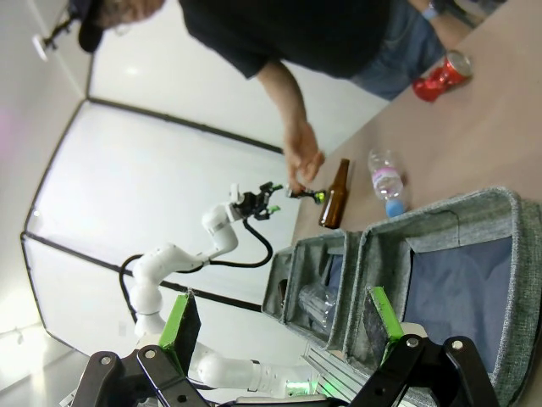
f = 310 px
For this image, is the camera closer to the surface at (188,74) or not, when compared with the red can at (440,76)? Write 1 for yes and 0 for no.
0
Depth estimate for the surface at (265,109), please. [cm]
164.8
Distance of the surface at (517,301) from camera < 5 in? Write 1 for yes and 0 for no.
0
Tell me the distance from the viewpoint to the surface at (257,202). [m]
1.126
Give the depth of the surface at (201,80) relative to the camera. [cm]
155.3
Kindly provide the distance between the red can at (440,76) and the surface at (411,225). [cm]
25.5
